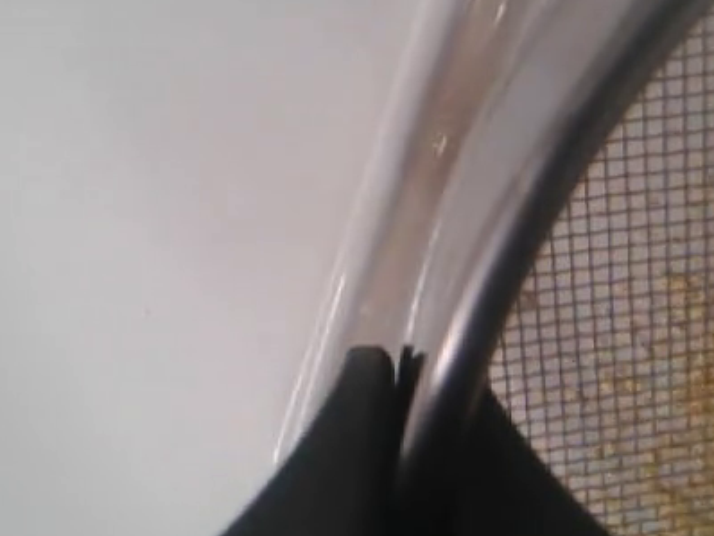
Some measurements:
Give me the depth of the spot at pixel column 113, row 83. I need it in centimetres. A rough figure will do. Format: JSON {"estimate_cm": 18}
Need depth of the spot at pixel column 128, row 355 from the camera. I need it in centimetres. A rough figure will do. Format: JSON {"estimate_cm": 20}
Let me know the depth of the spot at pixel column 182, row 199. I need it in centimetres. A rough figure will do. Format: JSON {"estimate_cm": 19}
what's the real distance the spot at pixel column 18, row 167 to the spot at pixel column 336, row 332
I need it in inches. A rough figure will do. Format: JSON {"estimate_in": 3}
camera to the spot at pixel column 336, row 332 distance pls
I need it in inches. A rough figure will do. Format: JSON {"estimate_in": 8}
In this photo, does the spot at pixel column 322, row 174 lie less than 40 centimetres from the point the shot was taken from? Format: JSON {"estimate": true}
